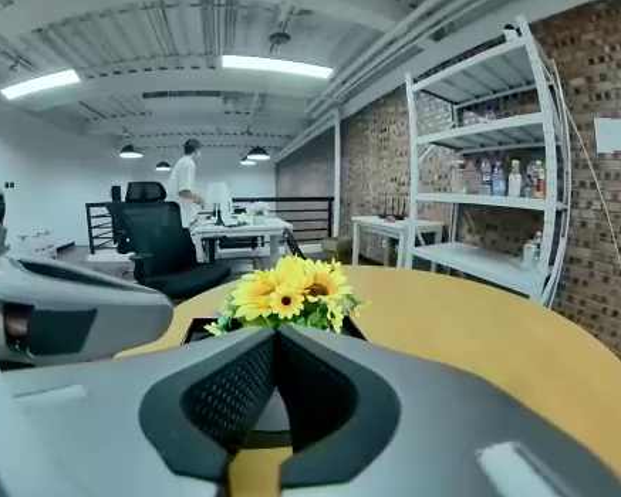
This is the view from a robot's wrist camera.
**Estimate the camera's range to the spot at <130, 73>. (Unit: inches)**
72.3 inches

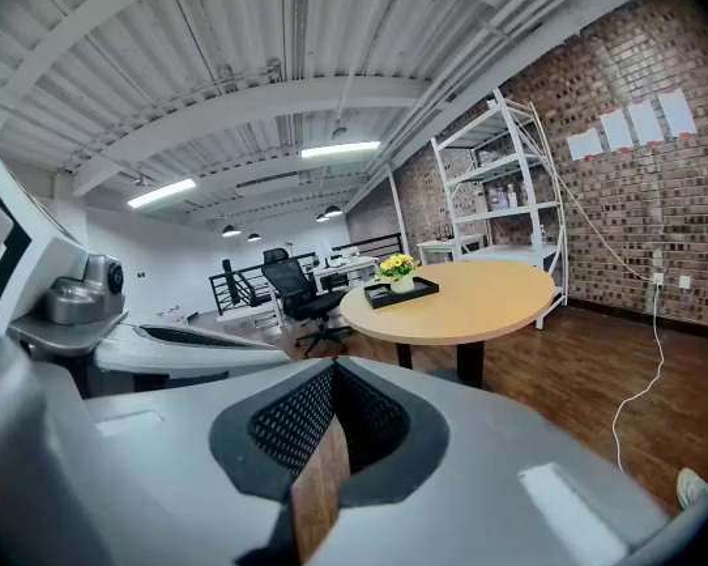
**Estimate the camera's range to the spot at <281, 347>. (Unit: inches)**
89.6 inches

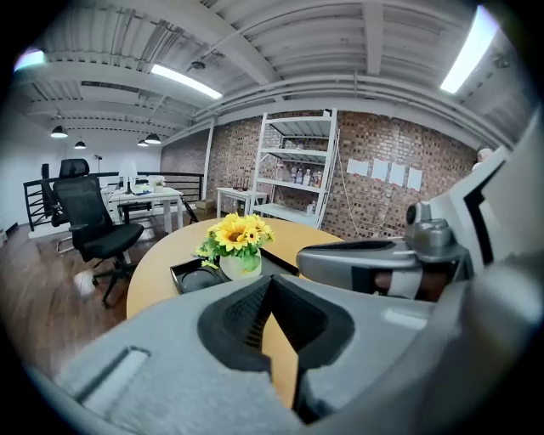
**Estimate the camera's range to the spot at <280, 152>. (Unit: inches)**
61.8 inches

